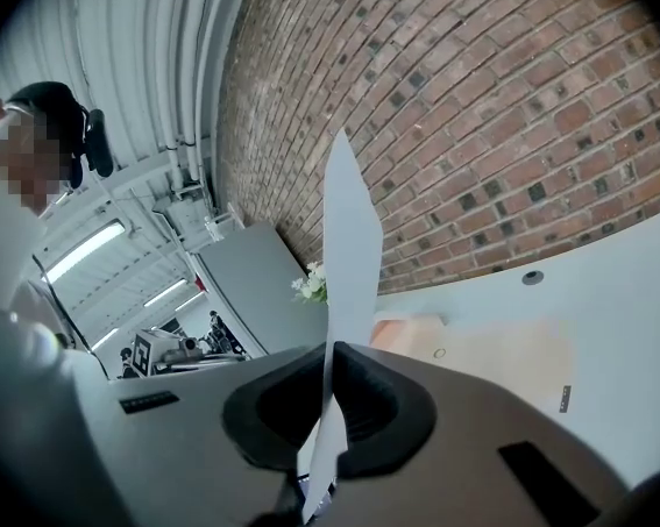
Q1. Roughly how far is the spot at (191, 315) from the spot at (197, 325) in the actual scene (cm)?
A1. From the spot at (191, 315) to the spot at (197, 325) it is 29.2 cm.

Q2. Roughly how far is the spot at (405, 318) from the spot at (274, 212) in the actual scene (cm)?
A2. From the spot at (405, 318) to the spot at (274, 212) it is 108.4 cm.

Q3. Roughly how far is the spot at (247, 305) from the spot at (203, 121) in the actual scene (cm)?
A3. From the spot at (247, 305) to the spot at (203, 121) it is 174.2 cm.

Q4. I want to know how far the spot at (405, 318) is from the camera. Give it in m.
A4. The distance from the camera to the spot at (405, 318) is 0.474 m.

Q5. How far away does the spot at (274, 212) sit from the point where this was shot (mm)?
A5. The z-distance from the camera to the spot at (274, 212) is 1195 mm.

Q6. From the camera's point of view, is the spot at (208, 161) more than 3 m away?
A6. No.

